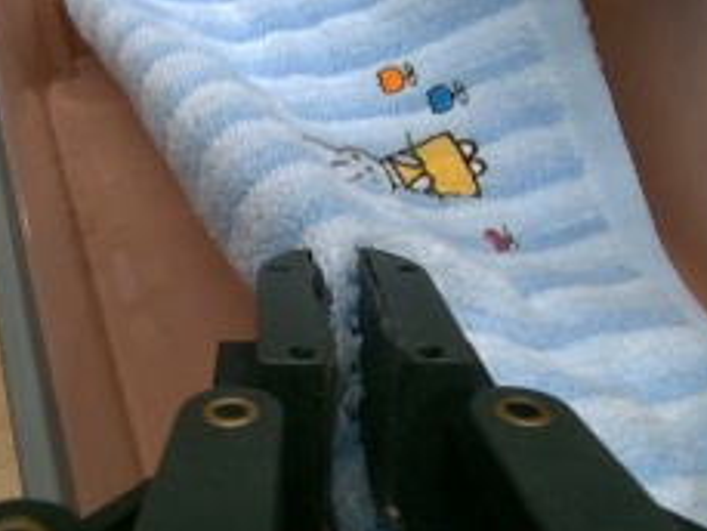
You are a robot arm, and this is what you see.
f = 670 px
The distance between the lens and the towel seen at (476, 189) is 194 mm.
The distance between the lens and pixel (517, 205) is 194 mm.
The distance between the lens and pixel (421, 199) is 189 mm.
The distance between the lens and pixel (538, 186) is 196 mm.
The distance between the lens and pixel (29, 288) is 102 mm.
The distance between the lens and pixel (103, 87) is 250 mm.
